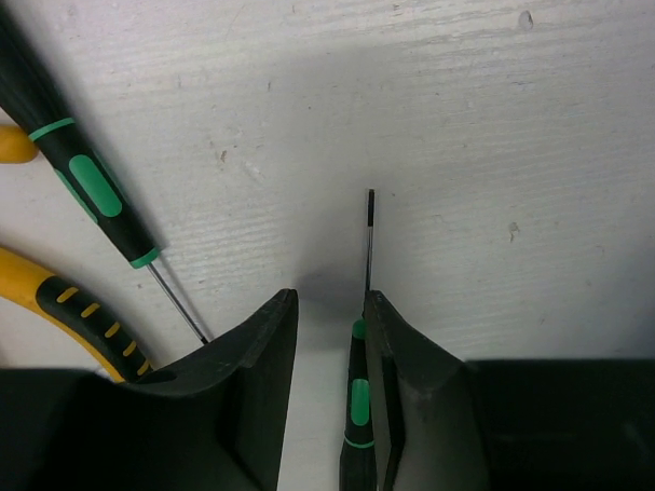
State whether the screwdriver near <30, 96> appears left or right of the gripper.

left

Looking at the image, is the yellow-handled pliers near <30, 285> situated on the gripper's left or right?

left

the depth at the screwdriver near <30, 96> (metres)?

0.120

